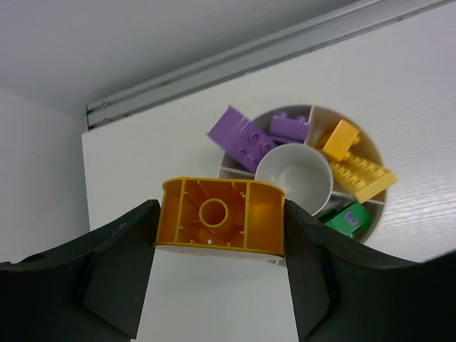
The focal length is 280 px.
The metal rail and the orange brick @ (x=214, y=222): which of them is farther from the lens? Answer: the metal rail
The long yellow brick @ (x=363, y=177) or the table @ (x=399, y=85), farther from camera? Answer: the table
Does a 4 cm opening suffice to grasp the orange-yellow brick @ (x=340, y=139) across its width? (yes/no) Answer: yes
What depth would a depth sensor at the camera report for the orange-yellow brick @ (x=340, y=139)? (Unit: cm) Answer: 23.6 cm
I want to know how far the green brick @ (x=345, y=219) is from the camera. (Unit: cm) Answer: 23.7 cm
